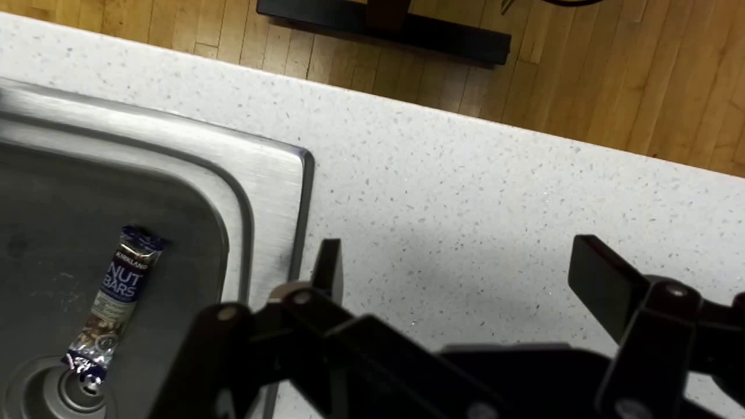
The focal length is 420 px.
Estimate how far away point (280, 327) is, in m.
0.111
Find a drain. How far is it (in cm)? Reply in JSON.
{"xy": [45, 394], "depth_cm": 46.9}
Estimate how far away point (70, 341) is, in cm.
43.2
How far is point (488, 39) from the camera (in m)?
1.045
